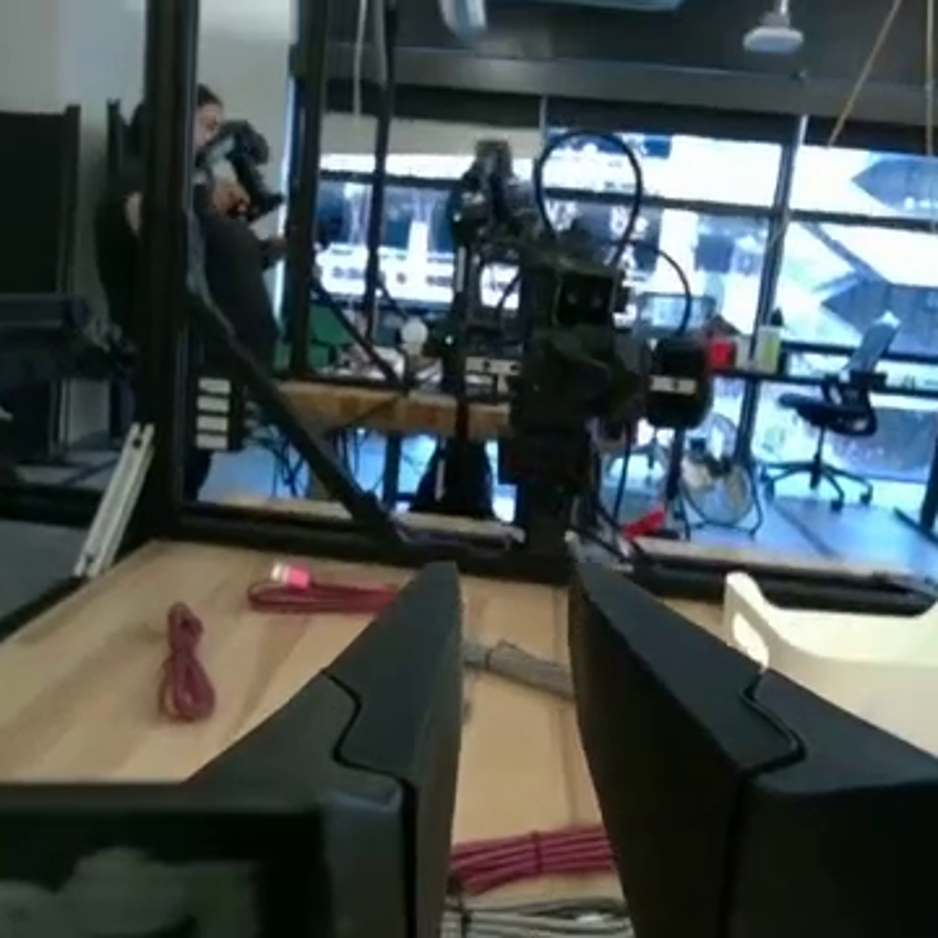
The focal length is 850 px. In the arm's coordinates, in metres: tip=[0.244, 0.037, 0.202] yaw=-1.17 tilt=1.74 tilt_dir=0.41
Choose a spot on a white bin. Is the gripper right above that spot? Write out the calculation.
White bin: at (928, 676)
Where the gripper would land: below the image
Error right in the image ≈ 0.259 m
Error up in the image ≈ 0.326 m
Image right, in the arm's axes = (cos(yaw), sin(yaw)) = (cos(-1.17), sin(-1.17)) = (0.390, -0.921)
Image up, in the arm's axes = (-sin(yaw), cos(yaw)) = (0.921, 0.390)
Move = error right × image right + error up × image up = 0.259 × (0.390, -0.921) + 0.326 × (0.921, 0.390) = (0.401, -0.111) m
New position = tip + move = (0.244, 0.037) + (0.401, -0.111) = (0.645, -0.074) m
Length of the move = √(0.401² + (-0.111)²) = 0.416 m
Lined up (within 0.02 m)? 0.416 ≥ 0.02, so no
